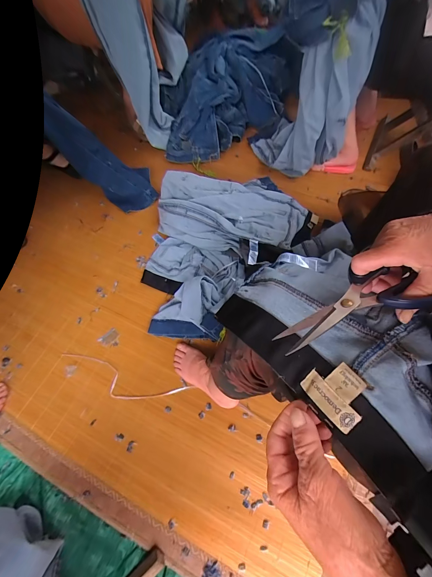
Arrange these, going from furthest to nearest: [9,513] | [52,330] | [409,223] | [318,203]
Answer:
[318,203] → [52,330] → [9,513] → [409,223]

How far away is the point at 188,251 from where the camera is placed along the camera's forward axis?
877 millimetres

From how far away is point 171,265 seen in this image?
2.820 ft

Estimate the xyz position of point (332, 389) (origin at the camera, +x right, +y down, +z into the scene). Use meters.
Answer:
(0.111, 0.095, 0.230)

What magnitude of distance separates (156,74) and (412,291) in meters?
1.273

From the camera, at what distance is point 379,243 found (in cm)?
25.0

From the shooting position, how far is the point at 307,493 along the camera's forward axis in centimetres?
18.1

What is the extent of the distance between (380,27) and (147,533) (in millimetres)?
1319

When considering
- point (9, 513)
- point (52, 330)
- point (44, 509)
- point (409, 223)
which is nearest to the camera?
point (409, 223)

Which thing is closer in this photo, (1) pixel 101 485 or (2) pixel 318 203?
(1) pixel 101 485

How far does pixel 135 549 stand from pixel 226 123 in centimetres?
137.2

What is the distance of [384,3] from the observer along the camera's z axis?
612mm

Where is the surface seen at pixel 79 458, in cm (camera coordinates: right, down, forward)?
(-33.3, 42.4, 66.6)

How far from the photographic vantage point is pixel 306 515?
0.573 feet

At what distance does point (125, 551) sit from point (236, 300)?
639 millimetres

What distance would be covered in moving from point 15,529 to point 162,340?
462 mm

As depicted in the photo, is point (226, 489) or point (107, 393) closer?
point (226, 489)

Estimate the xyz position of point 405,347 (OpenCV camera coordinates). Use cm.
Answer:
(18.8, 5.8, 23.7)

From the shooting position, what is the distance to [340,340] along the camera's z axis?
0.262 metres

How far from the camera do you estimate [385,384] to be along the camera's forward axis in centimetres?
22.4

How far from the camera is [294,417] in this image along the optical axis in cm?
22.2

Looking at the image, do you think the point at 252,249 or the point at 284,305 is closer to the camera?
the point at 284,305

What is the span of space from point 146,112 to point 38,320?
36.62 inches
